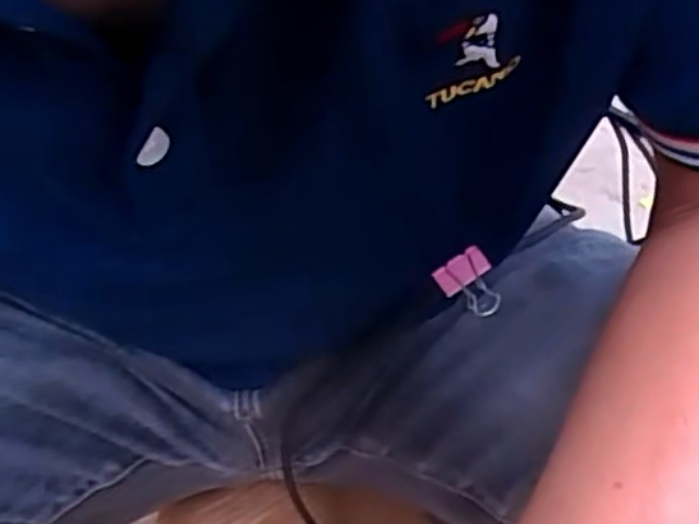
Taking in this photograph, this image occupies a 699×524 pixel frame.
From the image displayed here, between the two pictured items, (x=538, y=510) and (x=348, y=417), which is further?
(x=348, y=417)

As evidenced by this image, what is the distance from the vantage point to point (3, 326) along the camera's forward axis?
0.430 meters

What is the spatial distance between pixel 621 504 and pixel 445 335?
0.729 feet

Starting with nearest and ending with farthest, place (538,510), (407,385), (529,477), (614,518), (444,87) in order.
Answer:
(614,518) < (538,510) < (444,87) < (529,477) < (407,385)

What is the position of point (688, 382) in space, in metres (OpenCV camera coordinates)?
(0.089, 0.032, 0.218)

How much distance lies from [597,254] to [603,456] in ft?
0.623

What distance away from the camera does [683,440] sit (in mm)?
203

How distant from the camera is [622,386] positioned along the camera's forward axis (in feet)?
0.758

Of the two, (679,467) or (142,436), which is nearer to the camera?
(679,467)

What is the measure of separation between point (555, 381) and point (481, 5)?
18.5cm

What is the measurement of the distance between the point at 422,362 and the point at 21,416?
0.210 meters

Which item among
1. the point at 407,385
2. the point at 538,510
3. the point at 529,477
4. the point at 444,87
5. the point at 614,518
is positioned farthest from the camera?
the point at 407,385

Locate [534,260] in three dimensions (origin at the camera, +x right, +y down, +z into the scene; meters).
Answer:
(0.091, -0.001, 0.402)

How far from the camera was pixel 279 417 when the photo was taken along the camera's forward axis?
44.8 centimetres

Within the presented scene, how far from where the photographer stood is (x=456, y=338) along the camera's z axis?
41.2 cm

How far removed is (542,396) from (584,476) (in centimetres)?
14.2

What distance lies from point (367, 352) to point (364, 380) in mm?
16

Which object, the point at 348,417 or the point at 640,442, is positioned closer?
the point at 640,442

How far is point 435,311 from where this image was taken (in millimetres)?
419

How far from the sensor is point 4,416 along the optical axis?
41.4 cm

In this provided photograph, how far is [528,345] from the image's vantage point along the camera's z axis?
0.369m

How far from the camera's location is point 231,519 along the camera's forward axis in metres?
0.571

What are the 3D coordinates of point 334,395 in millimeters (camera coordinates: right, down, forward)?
(-8, 72, 443)
